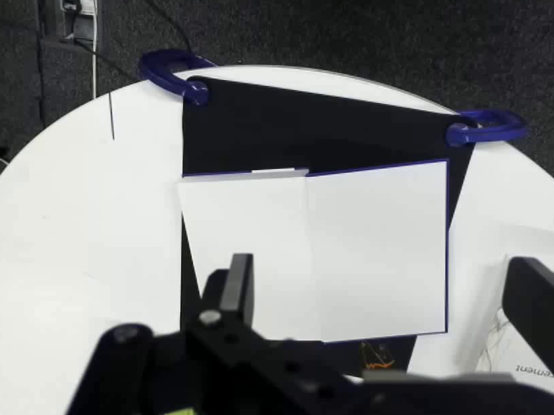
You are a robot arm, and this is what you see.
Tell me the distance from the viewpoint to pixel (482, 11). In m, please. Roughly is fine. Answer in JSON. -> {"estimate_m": 1.13}
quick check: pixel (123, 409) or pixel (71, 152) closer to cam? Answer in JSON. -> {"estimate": "pixel (123, 409)"}
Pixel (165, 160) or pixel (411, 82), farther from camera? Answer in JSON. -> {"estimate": "pixel (411, 82)"}
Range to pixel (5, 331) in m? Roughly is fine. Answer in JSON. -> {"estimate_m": 0.87}
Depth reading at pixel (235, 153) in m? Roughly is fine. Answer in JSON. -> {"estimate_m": 0.63}
